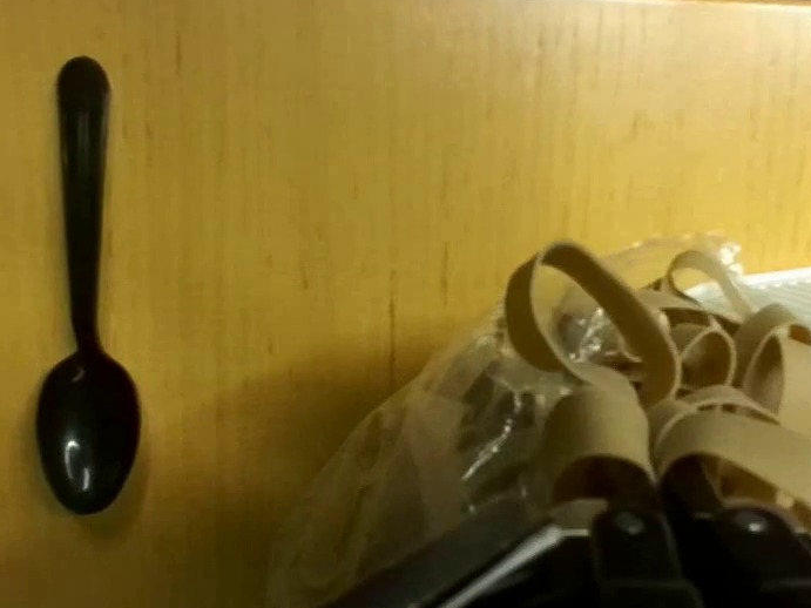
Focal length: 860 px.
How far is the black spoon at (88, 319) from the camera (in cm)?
29.2
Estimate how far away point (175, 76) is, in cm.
29.3
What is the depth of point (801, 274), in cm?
33.9
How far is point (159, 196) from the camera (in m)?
0.300
